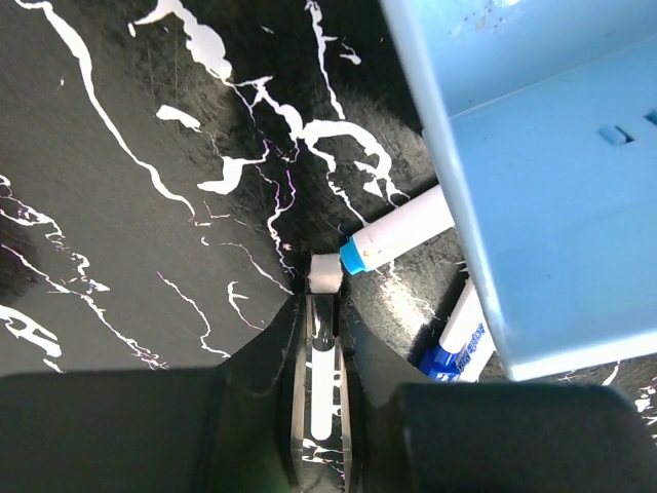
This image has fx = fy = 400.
Q: i need the depth for the surface at column 236, row 441
(Unit: centimeters)
A: Roughly 4.8 cm.
Q: How far does the surface at column 120, row 29 lie from the point of view of this shot? (Unit: centimeters)
A: Roughly 9.3 cm.
Q: Please estimate how far the surface at column 270, row 173 lies from the surface at column 71, row 186. (Unit: centimeters)
A: Roughly 5.9 cm.
Q: What's the z-distance of the surface at column 71, row 186 from the camera? (Unit: centimeters)
A: Roughly 11.7 cm.
